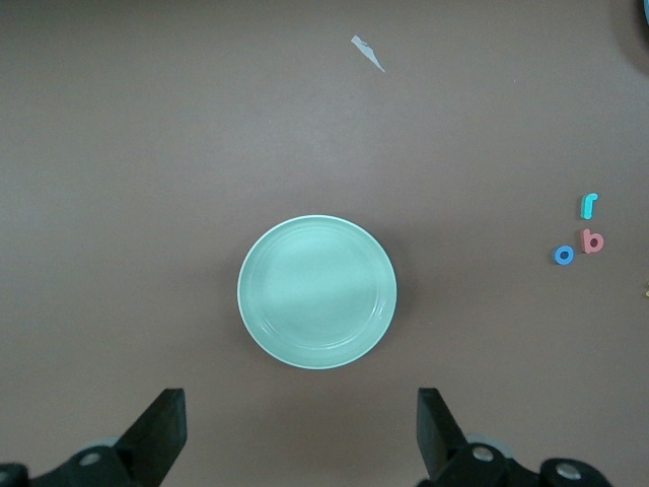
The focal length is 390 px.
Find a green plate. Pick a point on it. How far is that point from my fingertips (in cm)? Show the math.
Where the fingertips would meet: at (303, 396), depth ≈ 16.4 cm
Green plate: at (316, 294), depth ≈ 51.0 cm
Forward = object depth - fingertip depth = 51.0 - 16.4 = 34.6 cm
Right of the fingertips ≈ -0.4 cm
Down from the fingertips ≈ -0.2 cm
Straight-line distance = sqrt(forward^2 + right^2 + down^2) = sqrt(34.6^2 + (-0.4)^2 + (-0.2)^2) = 34.6 cm
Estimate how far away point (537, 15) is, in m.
0.466
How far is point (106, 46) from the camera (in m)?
0.467
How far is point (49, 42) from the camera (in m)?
0.465
